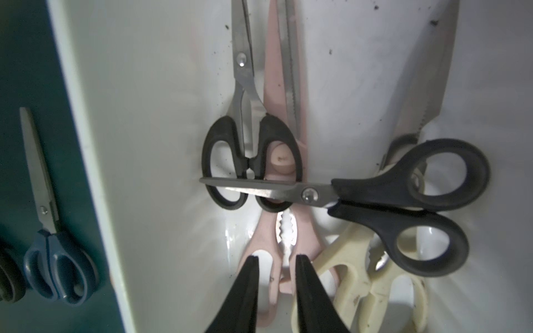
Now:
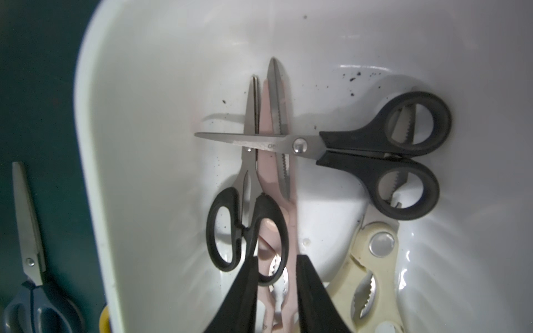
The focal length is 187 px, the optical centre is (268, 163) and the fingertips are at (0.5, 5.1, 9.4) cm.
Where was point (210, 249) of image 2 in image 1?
[210, 190]
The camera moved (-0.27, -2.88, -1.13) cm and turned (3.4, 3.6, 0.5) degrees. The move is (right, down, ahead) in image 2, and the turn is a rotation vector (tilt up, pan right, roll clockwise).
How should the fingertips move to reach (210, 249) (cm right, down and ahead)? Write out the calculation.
In image 1: (210, 190)
Lens distortion: small, but non-square pixels can throw off triangulation
Estimated depth ≈ 12.5 cm
Right of the camera ≈ -4.0 cm
Down from the camera ≈ 5.4 cm
From the fingertips = (right, down, depth) - fingertips = (-4.0, 5.4, 12.5) - (0.5, 5.1, 9.4) = (-4.5, 0.3, 3.1) cm
Between the fingers? no
